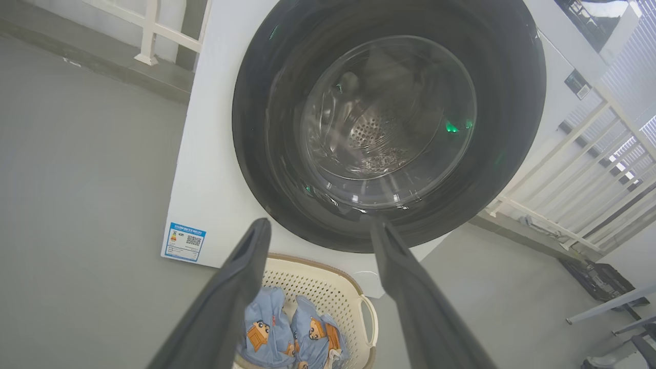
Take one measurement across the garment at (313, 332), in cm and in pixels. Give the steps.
Actual size ≈ 9.3 cm
Edges: (294, 335), (338, 329)
Size in the image = √((338 − 294)² + (335 − 329)²) = 44 px
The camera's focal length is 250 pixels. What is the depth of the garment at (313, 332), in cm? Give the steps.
Depth = focal length × actual size / size in the image = 250 × 9.3 / 44 = 52.8 cm
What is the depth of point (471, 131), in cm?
42.0
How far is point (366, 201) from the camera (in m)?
0.521
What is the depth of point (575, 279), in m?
1.681
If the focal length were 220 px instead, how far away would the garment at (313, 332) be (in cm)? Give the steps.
Depth = focal length × actual size / size in the image = 220 × 9.3 / 44 = 46.5 cm
